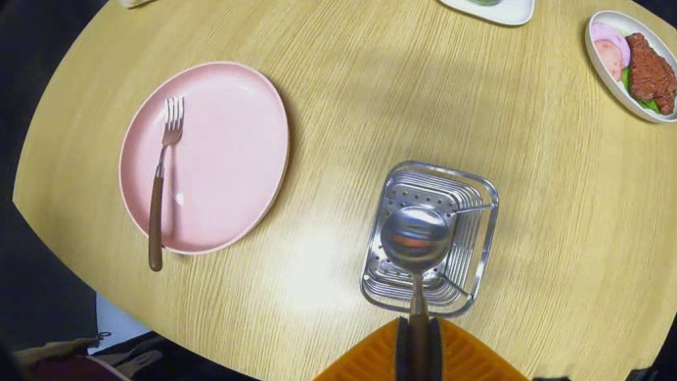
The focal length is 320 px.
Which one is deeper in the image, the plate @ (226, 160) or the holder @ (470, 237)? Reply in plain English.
The plate is more distant.
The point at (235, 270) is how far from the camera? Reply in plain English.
The camera is 289 millimeters from the point at (235, 270).
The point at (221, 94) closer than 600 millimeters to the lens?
Yes
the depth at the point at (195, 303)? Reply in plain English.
It's roughly 290 millimeters from the lens.
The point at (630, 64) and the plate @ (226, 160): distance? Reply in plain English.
Just about 499 millimeters.
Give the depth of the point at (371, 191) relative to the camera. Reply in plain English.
Roughly 286 millimeters.
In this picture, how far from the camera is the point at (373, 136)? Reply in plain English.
Maybe 292 millimeters.
